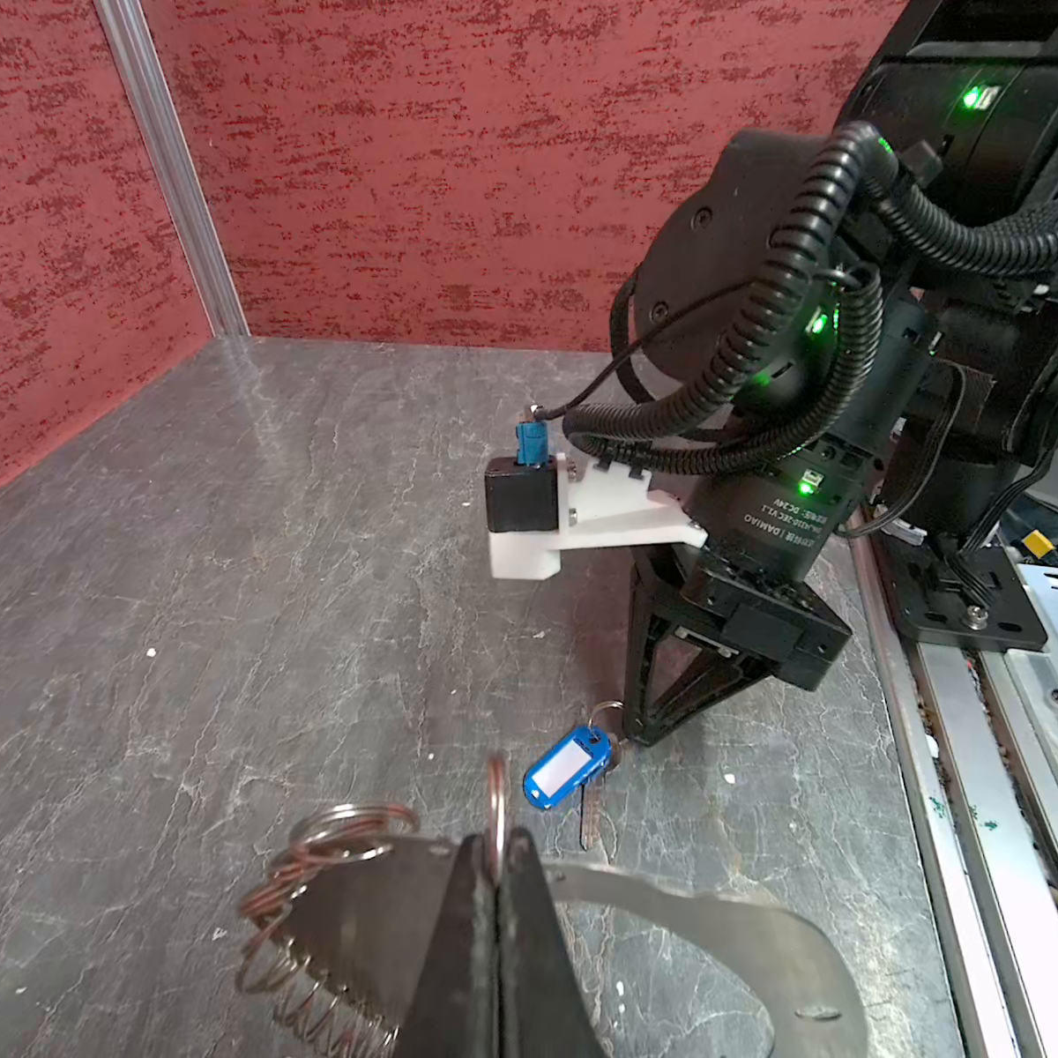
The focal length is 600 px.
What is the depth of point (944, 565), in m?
0.353
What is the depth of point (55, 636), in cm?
39.7
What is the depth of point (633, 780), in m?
0.289
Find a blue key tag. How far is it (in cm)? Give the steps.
Position in the image: (581, 755)
Edge pixels: (528, 801), (606, 734)
Size in pixels = sqrt((606 - 528)**2 + (801 - 734)**2) = 103 px
True size ~ 4.9 cm
Distance from the camera = focal length * true size / size in pixels = 600 * 4.9 / 103 = 28.5 cm
